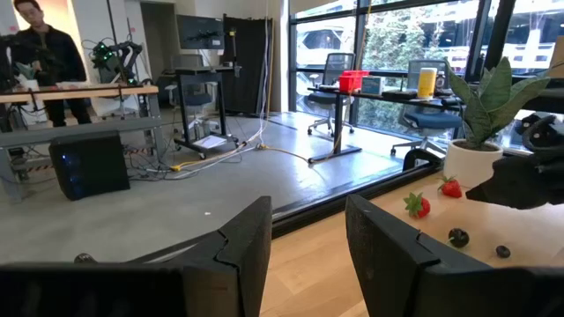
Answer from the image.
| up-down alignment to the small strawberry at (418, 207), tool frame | 16.8 centimetres down. |
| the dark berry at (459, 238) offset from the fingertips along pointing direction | 23.1 centimetres. |
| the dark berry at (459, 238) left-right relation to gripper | Right. |
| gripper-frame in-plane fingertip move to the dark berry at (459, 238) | 22.7 centimetres to the right and 17.5 centimetres down. |
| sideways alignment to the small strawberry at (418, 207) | 20.1 centimetres to the right. |
